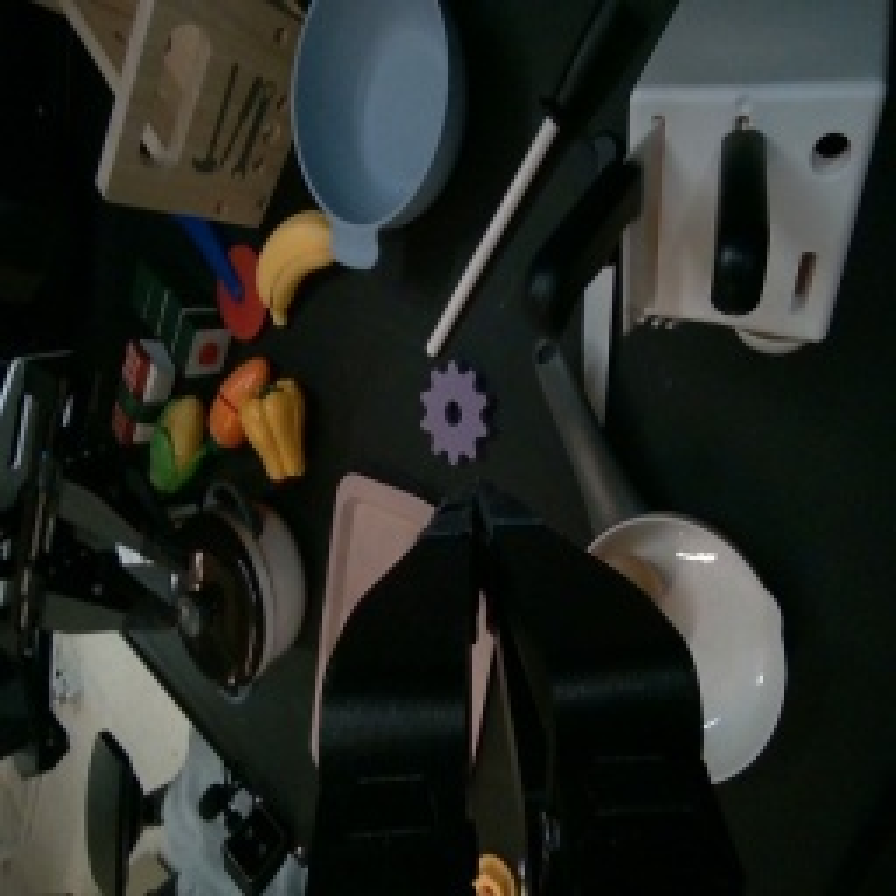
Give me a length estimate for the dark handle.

About 2.0 inches

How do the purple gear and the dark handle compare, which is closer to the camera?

The dark handle

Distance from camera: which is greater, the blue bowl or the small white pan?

The blue bowl

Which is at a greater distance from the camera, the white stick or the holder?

The white stick

